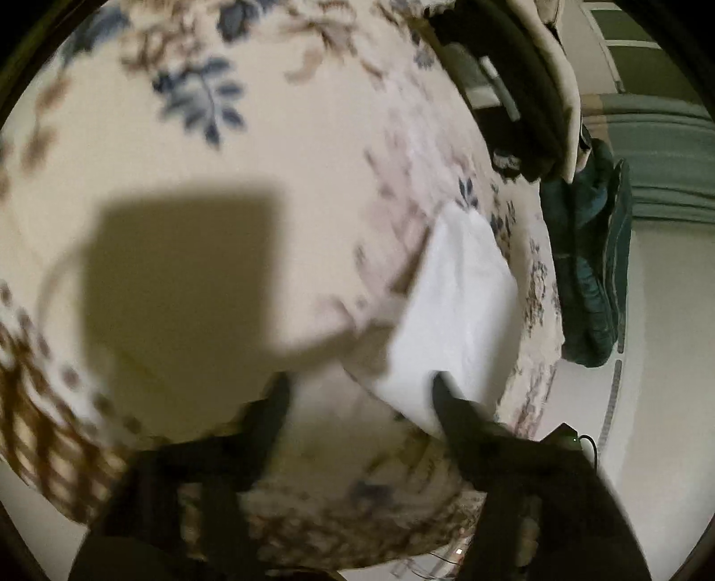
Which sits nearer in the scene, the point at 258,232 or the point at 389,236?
the point at 258,232

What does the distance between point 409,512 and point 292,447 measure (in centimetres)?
23.4

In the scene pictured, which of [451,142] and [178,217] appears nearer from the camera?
[178,217]

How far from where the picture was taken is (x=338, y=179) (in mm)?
174

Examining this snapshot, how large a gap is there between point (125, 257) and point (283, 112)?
13.0cm

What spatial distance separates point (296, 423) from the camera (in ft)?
0.55

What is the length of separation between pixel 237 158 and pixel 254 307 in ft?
0.28

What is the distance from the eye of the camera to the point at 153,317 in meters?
0.11

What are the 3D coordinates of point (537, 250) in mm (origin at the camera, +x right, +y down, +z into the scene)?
(429, -126, 544)

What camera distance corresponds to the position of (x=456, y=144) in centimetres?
27.6

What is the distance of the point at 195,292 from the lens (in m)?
0.12

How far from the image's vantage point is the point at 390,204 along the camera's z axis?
20.8 cm

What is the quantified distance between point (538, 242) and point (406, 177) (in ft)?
1.71

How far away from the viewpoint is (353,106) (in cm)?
17.6

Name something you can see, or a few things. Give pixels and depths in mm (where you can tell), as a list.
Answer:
- pale floor [584, 395]: 824 mm
- floral bedspread [268, 134]: 139 mm
- folded white garment [460, 304]

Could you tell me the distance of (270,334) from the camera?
153mm

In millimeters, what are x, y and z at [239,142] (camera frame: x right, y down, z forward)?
(-69, -93, 128)

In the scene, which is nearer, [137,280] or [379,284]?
[137,280]
